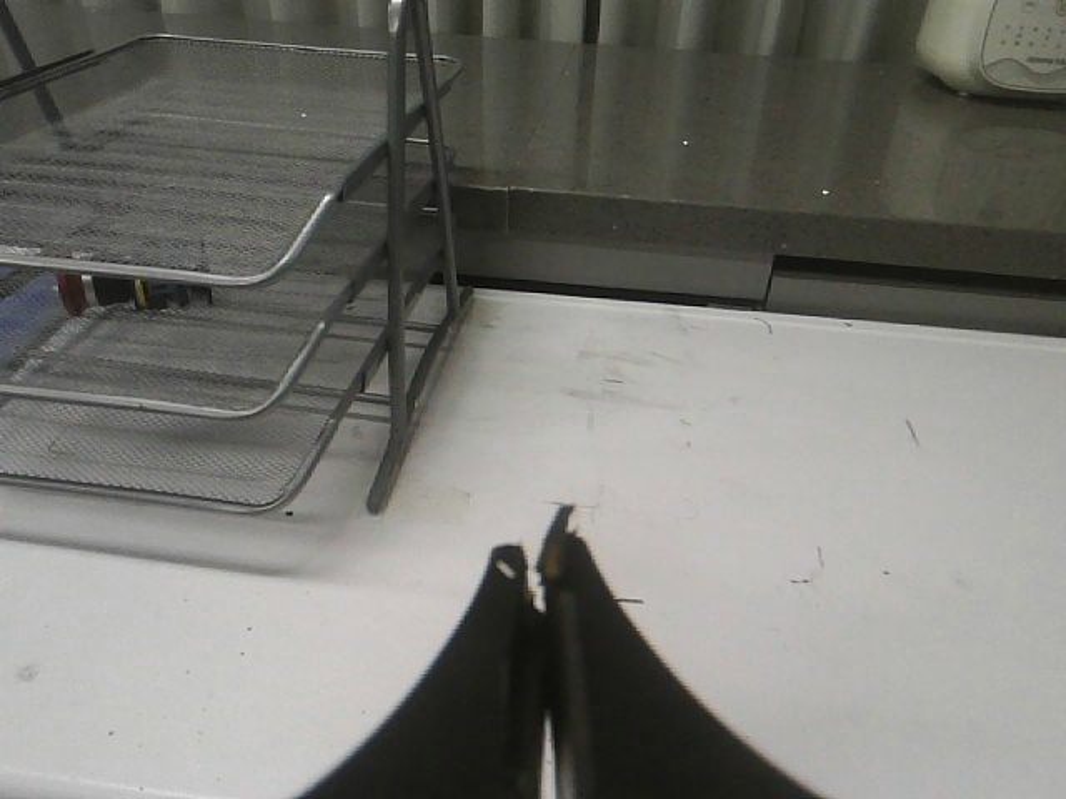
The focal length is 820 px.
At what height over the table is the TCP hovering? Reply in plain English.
The tips are 23.9 cm up.
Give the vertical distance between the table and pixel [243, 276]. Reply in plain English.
It's 15.6 cm up.
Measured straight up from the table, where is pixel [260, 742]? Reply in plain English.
Its height is 0.0 cm.
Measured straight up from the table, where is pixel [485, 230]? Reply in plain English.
Its height is 5.7 cm.
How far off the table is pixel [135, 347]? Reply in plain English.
It's 1.7 cm up.
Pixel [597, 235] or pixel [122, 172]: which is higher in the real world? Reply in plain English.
Pixel [122, 172] is higher.
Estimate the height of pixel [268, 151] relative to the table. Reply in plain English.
It's 15.8 cm up.
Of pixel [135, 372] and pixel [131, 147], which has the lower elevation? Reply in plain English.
It's pixel [135, 372].
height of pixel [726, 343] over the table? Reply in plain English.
Its height is 0.0 cm.
